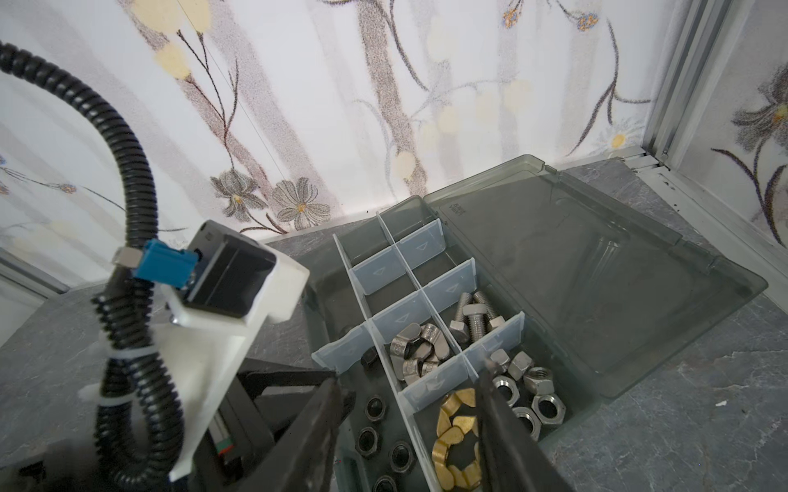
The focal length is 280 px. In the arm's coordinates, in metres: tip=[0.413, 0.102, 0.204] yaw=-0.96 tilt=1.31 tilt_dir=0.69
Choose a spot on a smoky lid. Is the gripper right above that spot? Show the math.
Smoky lid: at (575, 273)
Going straight down, the gripper lands at: (470, 486)
Offset right in the picture ≈ 0.149 m
Offset up in the picture ≈ 0.166 m
Picture right, in the arm's axes = (cos(yaw), sin(yaw)) = (cos(-0.96), sin(-0.96)) = (0.574, -0.819)
Picture up, in the arm's axes = (-sin(yaw), cos(yaw)) = (0.819, 0.574)
Move = offset right · picture right + offset up · picture up = 0.149 · (0.574, -0.819) + 0.166 · (0.819, 0.574) = (0.221, -0.027) m
Goal = tip + move = (0.413, 0.102) + (0.221, -0.027) = (0.634, 0.075) m
Distance to move = √(0.221² + (-0.027)²) = 0.223 m
Lined up (within 0.02 m)? 0.223 ≥ 0.02, so no
